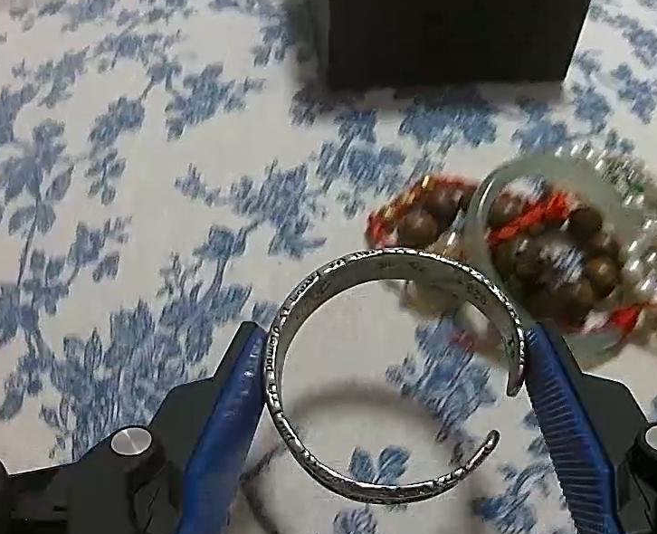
3D dist the spot at pixel <23, 227> to the spot at pixel <77, 353>:
6.4 cm
the spot at pixel <23, 227> camera depth:
19.5 cm
the spot at pixel <459, 400> compared to the spot at pixel <252, 376>, nearer:
the spot at pixel <252, 376>
more distant of the spot at pixel <489, 263> / the spot at pixel <174, 423>:
the spot at pixel <489, 263>
camera depth of the spot at pixel <548, 61>:
24.8 cm
range to the spot at pixel <77, 353>:
16.5 cm
